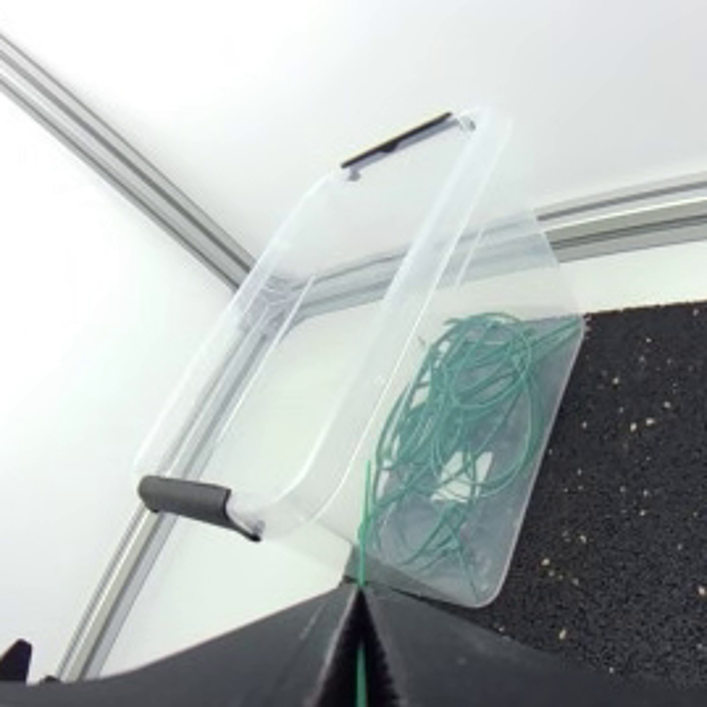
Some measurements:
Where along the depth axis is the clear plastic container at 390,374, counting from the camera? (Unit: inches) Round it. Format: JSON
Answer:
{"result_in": 10}
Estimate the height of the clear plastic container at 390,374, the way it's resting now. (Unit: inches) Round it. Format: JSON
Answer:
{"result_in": 7}
